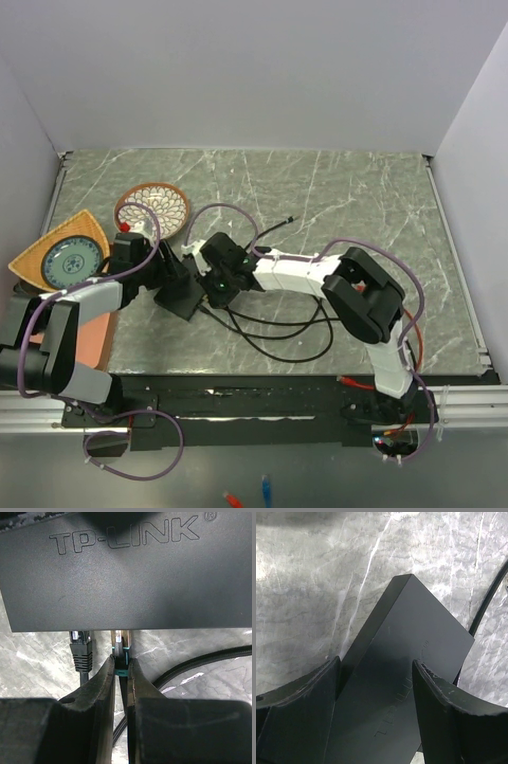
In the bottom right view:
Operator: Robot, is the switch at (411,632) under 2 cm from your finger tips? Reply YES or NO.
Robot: NO
